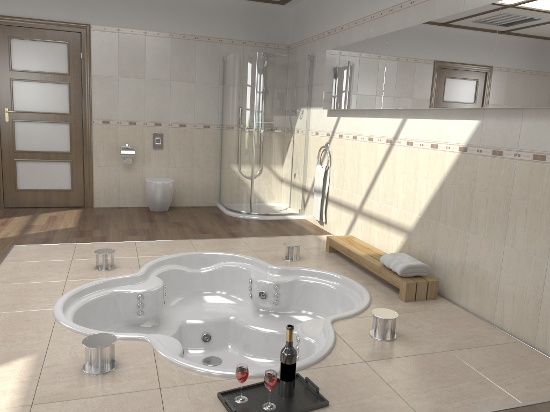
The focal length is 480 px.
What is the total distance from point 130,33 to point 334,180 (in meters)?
2.98

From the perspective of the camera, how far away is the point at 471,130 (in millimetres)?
3073

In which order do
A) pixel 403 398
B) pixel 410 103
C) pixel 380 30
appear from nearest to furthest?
pixel 403 398, pixel 410 103, pixel 380 30

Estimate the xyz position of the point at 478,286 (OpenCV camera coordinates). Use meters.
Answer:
(1.29, 0.51, 3.03)

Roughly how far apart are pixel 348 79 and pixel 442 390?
3.09 m

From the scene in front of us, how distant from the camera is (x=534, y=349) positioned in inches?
103

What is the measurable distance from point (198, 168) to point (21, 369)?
165 inches

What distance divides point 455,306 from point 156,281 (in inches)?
82.9

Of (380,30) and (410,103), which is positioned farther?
(380,30)

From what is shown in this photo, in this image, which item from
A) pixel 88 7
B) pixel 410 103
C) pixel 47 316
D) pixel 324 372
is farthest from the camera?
pixel 88 7

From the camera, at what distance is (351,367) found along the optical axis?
232 cm

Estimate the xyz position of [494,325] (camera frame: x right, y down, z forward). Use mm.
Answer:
(1334, 727, 2896)

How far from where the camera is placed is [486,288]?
9.71 ft

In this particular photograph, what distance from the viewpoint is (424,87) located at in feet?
11.2

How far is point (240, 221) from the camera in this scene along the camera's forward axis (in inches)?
214

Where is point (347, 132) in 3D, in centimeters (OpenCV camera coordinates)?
(71, -73, 470)

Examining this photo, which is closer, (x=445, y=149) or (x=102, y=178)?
(x=445, y=149)

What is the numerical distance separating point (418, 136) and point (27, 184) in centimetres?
445

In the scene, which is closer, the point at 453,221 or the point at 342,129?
the point at 453,221

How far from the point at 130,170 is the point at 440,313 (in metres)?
4.17

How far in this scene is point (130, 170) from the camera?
5889 mm

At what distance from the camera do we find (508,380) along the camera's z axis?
227cm

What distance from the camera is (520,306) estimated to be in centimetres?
271
